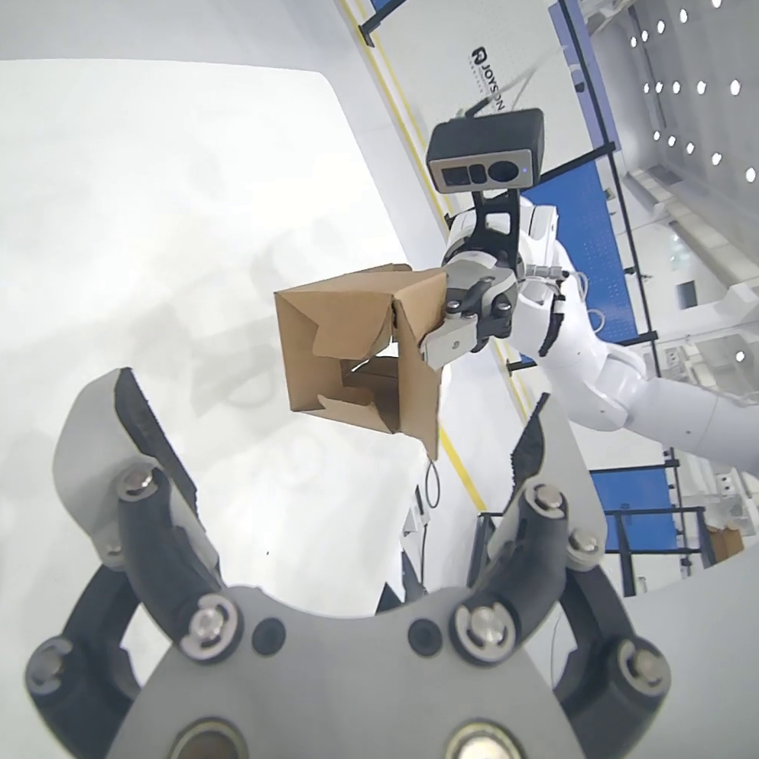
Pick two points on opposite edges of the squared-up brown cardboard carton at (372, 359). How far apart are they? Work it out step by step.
Real size ≈ 8.9 cm
Edges: (283, 354), (426, 362)
Apparent size = √((426 - 283)² + (362 - 354)²) = 143 px
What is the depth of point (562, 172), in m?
2.401
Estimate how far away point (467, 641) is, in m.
0.052
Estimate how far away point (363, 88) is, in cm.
223.9
